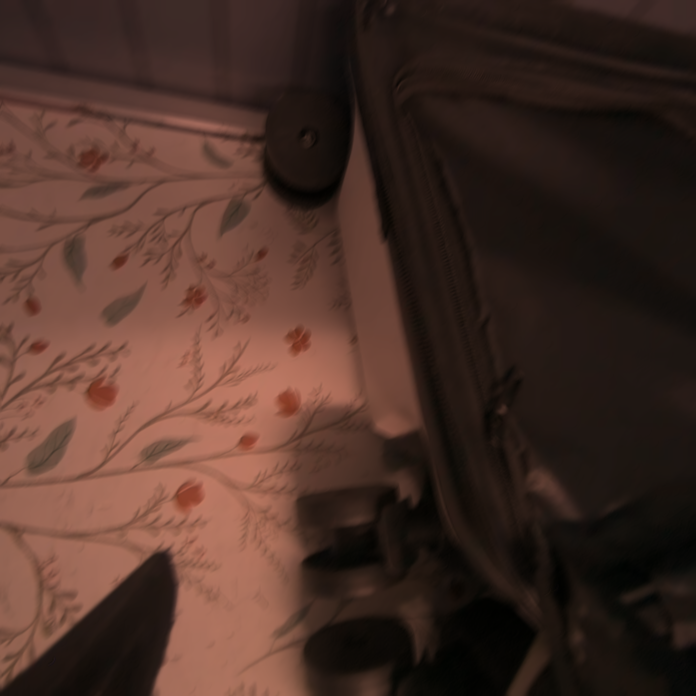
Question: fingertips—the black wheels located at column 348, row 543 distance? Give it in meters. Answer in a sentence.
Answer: The black wheels located at column 348, row 543 is 0.112 m away.

